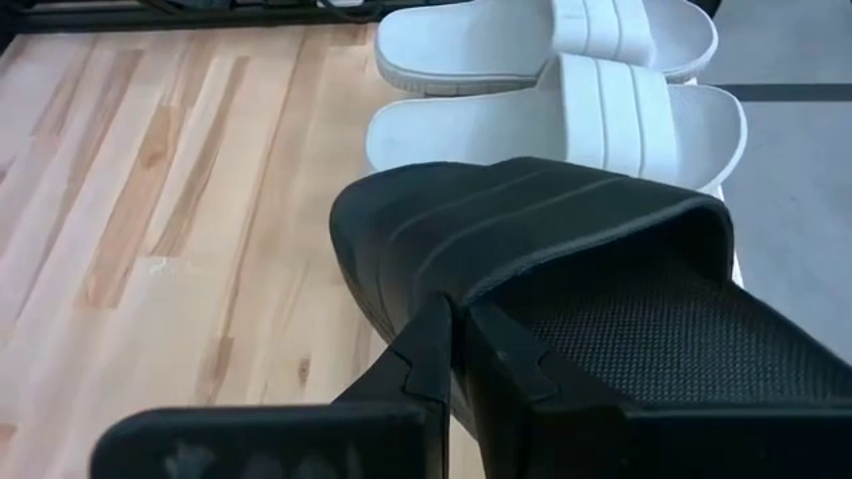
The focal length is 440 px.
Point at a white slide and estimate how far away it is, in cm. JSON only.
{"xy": [605, 119], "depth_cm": 26.2}
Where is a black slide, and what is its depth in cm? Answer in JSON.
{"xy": [637, 264], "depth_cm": 14.8}
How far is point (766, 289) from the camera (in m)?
1.170
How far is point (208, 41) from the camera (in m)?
0.486
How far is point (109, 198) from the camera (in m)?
0.408
